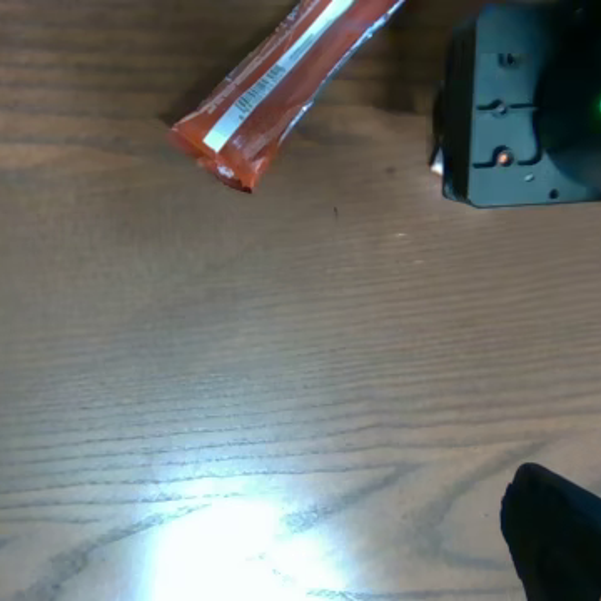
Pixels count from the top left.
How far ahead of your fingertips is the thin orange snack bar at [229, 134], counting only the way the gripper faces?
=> 7.8 inches
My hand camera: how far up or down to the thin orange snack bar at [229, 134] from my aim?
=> up by 1.2 inches
